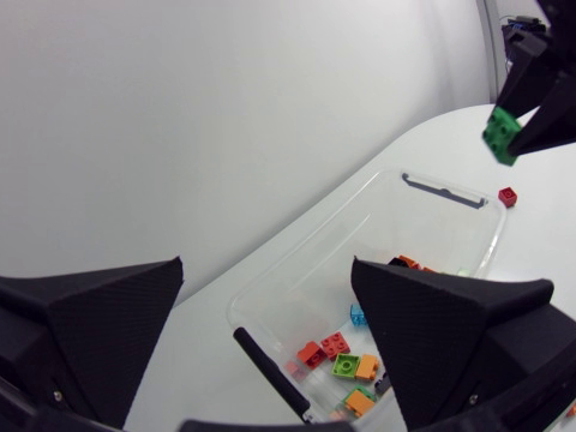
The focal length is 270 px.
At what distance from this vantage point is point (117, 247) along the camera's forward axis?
0.431 m

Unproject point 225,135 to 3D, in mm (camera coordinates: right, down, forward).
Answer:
(-114, -148, 471)

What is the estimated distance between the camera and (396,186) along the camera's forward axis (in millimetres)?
349

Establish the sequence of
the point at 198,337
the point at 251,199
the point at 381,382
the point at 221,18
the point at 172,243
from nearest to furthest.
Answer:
the point at 381,382, the point at 221,18, the point at 198,337, the point at 172,243, the point at 251,199

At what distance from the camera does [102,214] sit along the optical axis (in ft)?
1.297

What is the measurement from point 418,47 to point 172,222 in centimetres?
86.9

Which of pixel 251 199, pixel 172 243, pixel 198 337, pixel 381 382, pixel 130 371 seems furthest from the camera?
pixel 251 199

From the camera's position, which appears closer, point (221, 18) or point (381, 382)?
point (381, 382)

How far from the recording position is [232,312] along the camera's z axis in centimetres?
25.8

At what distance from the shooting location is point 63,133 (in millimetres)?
306

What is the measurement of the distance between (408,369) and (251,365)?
1.238 ft

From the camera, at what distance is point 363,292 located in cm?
10.5

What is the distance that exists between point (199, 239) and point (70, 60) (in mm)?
414

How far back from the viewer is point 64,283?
50 mm

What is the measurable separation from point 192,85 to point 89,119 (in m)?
0.185

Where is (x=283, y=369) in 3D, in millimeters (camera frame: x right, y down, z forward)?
(-1, 132, 209)

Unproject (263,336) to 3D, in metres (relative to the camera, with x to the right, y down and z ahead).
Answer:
(-0.024, 0.130, 0.271)

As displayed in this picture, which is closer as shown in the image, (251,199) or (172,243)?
(172,243)

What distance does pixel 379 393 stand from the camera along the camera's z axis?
268 millimetres

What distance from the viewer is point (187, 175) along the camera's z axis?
462 mm

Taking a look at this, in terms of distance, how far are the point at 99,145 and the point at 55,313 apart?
1.395ft

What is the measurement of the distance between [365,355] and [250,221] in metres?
0.364

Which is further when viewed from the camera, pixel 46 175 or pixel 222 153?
pixel 222 153
